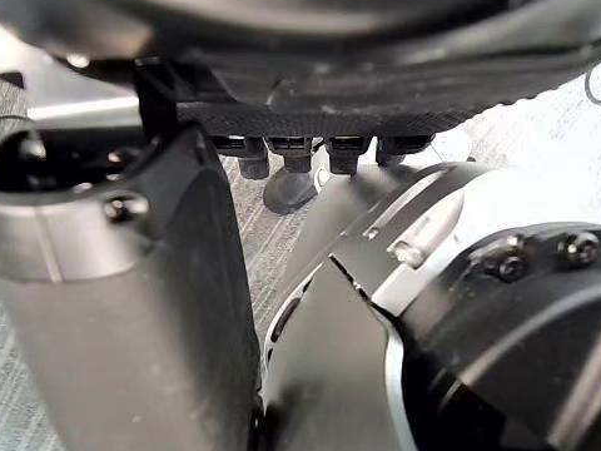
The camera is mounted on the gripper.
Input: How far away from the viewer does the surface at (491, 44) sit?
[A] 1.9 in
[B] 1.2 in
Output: A
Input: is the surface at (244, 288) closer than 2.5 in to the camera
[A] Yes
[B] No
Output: B
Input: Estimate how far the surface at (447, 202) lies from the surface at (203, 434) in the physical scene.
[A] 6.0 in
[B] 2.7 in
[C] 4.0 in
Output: C
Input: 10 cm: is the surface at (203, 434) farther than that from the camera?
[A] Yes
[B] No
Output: B
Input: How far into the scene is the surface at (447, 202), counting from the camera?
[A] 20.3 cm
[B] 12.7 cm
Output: B
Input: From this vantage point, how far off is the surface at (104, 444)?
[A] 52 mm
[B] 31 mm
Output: A
